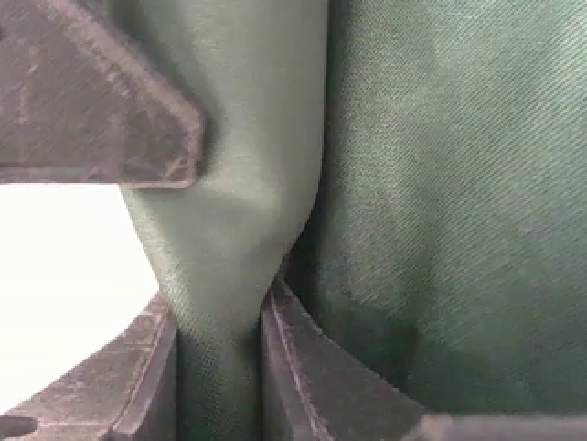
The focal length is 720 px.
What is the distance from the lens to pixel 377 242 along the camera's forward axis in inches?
5.10

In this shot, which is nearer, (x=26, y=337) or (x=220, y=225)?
(x=220, y=225)

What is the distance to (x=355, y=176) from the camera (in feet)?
0.434

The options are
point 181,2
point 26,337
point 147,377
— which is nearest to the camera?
point 147,377

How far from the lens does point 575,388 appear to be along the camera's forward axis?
0.104 metres

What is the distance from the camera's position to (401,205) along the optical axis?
12.6cm

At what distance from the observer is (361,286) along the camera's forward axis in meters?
0.132

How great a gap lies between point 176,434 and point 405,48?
0.076 meters

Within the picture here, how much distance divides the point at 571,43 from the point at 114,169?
0.223ft

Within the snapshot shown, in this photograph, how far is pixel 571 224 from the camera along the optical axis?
10.4 cm

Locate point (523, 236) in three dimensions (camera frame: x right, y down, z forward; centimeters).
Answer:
(3.4, 0.2, 10.9)

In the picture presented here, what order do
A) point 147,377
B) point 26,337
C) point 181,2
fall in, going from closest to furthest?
point 147,377, point 181,2, point 26,337

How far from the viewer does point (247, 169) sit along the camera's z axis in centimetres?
12.0

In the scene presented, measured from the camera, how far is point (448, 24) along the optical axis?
0.117m

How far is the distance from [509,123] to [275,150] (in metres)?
0.037

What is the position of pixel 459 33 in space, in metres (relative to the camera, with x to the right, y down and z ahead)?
(0.026, -0.030, 0.116)

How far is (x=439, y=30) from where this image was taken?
0.119 metres

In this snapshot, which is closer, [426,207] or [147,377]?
[147,377]

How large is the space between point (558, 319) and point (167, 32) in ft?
0.241

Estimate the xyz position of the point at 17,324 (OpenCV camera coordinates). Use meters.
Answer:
(-0.112, 0.042, 0.283)

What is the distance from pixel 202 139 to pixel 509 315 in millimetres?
54

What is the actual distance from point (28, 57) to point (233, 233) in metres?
0.044

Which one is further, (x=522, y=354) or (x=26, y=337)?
(x=26, y=337)
